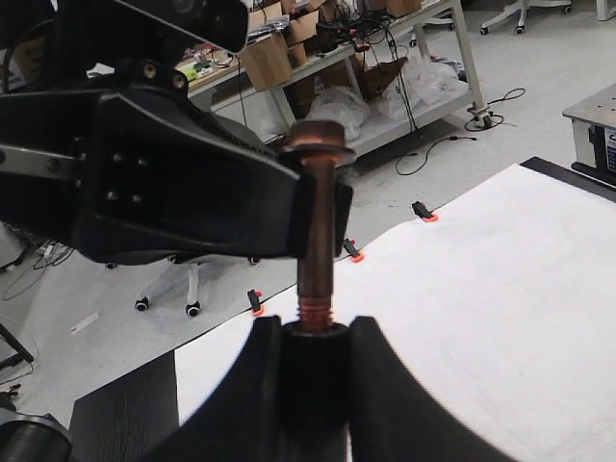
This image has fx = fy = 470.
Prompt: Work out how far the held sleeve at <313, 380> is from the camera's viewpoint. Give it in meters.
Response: Approx. 0.101 m.

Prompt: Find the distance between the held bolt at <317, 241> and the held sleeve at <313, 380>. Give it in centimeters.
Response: Approx. 3.0 cm.

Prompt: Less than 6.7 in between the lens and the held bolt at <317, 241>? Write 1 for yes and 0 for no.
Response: 1

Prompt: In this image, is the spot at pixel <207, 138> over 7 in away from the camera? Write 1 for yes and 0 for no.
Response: 0

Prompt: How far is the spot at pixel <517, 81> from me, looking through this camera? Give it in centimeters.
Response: Approx. 292.9 cm.

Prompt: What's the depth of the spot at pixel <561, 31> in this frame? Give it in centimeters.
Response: Approx. 329.3 cm.

